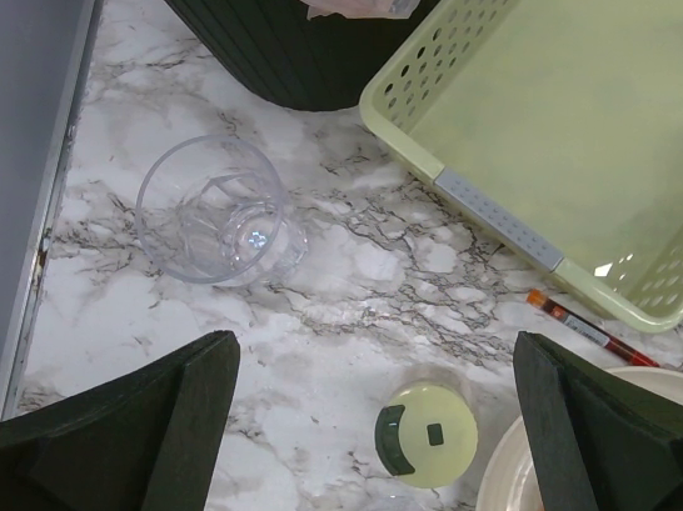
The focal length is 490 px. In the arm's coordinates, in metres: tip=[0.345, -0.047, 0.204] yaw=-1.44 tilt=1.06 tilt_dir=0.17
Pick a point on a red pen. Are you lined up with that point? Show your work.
Red pen: at (538, 300)
Spot straight below the gripper: (404, 360)
Offset right in the picture ≈ 0.090 m
Offset up in the picture ≈ 0.040 m
Picture right, in the arm's axes = (cos(yaw), sin(yaw)) = (cos(-1.44), sin(-1.44)) = (0.130, -0.991)
Picture up, in the arm's axes = (-sin(yaw), cos(yaw)) = (0.991, 0.130)
Move = offset right · picture right + offset up · picture up = 0.090 · (0.130, -0.991) + 0.040 · (0.991, 0.130) = (0.051, -0.084) m
Target = tip + move = (0.345, -0.047) + (0.051, -0.084) = (0.396, -0.131) m
Distance to move = √(0.051² + (-0.084)²) = 0.098 m
Lined up (within 0.02 m)? 0.098 ≥ 0.02, so no
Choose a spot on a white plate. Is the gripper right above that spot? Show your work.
White plate: at (508, 504)
Spot straight below the gripper: (404, 360)
Offset right in the picture ≈ 0.066 m
Offset up in the picture ≈ -0.090 m
Picture right, in the arm's axes = (cos(yaw), sin(yaw)) = (cos(-1.44), sin(-1.44)) = (0.130, -0.991)
Picture up, in the arm's axes = (-sin(yaw), cos(yaw)) = (0.991, 0.130)
Move = offset right · picture right + offset up · picture up = 0.066 · (0.130, -0.991) + (-0.090) · (0.991, 0.130) = (-0.081, -0.077) m
Target = tip + move = (0.345, -0.047) + (-0.081, -0.077) = (0.264, -0.124) m
Distance to move = √((-0.081)² + (-0.077)²) = 0.112 m
Lined up (within 0.02 m)? 0.112 ≥ 0.02, so no
